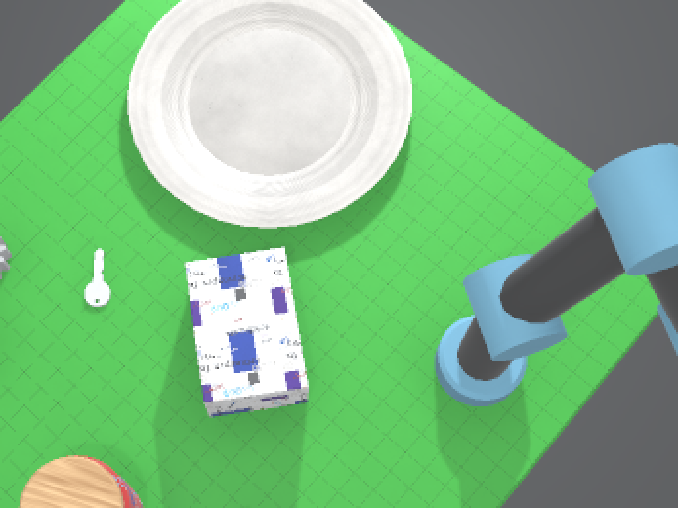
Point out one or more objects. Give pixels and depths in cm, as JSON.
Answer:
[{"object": "plate", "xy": [270, 98], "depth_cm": 105.9}, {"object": "box", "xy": [247, 333], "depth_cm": 92.4}]

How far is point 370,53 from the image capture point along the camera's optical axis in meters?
1.068

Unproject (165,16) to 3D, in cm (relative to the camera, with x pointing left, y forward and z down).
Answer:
(16.5, 106.8, -22.6)

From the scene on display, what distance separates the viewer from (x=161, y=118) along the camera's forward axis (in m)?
1.040

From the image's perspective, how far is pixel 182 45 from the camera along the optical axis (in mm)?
1066

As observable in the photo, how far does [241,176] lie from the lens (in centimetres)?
103.0

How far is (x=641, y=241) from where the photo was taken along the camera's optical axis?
66.3cm

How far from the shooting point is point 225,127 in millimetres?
1047

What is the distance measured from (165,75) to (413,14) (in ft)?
3.273

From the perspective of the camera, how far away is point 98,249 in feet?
3.301

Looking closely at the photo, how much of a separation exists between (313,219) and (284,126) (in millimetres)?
102

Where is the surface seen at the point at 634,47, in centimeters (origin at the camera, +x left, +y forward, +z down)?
(-48.9, 197.0, -34.5)

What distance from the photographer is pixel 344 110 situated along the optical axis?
1057 mm
